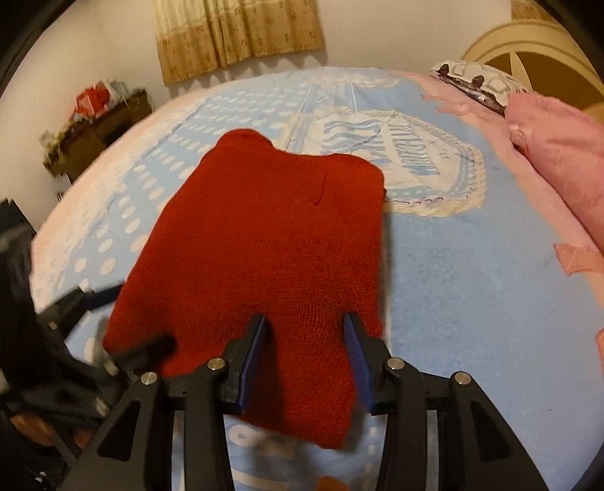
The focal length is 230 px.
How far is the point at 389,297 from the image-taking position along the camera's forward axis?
0.150m

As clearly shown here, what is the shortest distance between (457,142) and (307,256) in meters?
0.358

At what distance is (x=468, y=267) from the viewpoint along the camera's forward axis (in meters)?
0.153

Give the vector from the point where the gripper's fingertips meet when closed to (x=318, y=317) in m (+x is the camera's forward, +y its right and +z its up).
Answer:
(-0.008, 0.006, 0.006)

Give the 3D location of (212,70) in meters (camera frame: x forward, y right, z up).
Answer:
(1.451, -0.834, 1.723)

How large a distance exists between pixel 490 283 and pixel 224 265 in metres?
0.199

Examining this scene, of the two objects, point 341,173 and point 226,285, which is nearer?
point 226,285

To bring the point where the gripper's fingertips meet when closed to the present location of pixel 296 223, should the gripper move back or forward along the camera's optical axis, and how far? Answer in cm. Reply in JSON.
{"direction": "forward", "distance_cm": 2.7}

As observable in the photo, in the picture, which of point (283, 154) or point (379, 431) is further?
point (283, 154)

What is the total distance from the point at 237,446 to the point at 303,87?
0.778m

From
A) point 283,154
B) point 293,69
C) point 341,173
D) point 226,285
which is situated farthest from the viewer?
point 293,69

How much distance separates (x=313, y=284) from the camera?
0.428 feet

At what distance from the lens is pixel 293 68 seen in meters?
1.508

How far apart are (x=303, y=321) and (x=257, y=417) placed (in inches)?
2.29

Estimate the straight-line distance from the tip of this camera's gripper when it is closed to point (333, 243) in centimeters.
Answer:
5.2

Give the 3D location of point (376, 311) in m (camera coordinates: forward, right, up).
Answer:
(0.125, 0.041, -0.029)

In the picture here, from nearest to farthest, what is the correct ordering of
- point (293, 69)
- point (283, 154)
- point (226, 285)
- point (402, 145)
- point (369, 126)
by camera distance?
point (226, 285) < point (283, 154) < point (402, 145) < point (369, 126) < point (293, 69)

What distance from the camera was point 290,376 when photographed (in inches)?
4.17

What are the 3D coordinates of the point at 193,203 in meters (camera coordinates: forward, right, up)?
(0.188, -0.100, 0.051)

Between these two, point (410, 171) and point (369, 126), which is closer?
point (410, 171)

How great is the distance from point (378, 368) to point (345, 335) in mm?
35

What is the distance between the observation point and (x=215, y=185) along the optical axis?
20.0cm

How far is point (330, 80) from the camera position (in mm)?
608

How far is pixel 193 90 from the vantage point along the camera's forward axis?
1639mm

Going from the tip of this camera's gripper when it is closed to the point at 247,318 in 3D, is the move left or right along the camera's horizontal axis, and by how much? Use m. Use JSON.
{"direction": "left", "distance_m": 0.033}

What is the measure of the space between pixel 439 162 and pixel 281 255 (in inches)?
10.45

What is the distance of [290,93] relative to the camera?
1.726 feet
